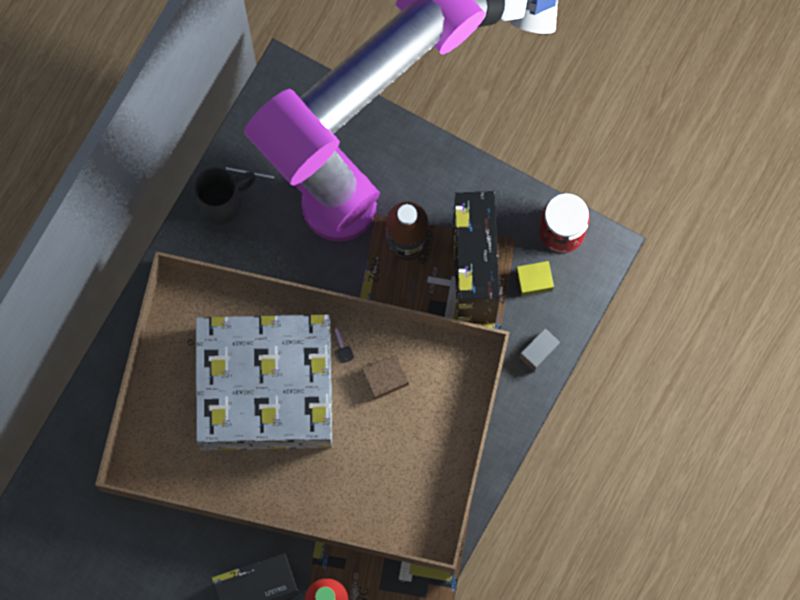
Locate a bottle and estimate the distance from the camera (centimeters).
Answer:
[407,230], 422.7 centimeters

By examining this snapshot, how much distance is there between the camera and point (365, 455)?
4304 millimetres

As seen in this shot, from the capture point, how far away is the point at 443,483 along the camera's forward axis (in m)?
4.29

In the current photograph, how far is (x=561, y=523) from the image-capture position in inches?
197.86

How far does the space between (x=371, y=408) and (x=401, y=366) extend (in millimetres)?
88

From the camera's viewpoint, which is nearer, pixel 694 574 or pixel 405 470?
pixel 405 470

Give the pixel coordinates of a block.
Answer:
(539, 350)

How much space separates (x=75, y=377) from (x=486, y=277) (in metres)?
0.72

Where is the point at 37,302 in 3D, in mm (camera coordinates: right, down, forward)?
(-572, 4, 4103)

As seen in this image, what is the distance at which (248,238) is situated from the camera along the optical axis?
4.38 metres

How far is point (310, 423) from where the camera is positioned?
4223 millimetres

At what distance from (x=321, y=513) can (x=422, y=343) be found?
1.085ft

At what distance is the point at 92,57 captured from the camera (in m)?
5.22

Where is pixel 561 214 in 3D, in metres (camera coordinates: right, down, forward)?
(0.265, -0.140, 4.263)

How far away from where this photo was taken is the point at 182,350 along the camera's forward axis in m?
4.34

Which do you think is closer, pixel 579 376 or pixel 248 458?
pixel 248 458

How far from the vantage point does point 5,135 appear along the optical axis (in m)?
5.19

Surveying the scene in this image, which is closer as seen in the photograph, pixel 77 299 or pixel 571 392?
pixel 77 299

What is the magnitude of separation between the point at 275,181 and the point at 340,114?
1.985 feet
